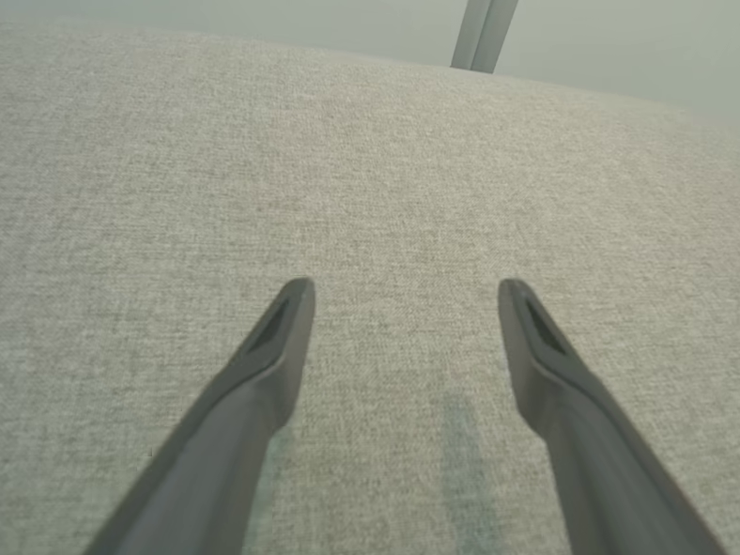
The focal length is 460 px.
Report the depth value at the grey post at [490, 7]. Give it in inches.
about 22.9in

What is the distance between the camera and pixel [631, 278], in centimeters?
about 16.5cm

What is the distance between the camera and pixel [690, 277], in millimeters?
about 172mm

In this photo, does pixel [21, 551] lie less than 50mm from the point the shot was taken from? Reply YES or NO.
NO

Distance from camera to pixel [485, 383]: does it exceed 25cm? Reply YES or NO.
NO

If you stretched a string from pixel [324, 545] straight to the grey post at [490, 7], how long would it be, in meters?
about 0.657m

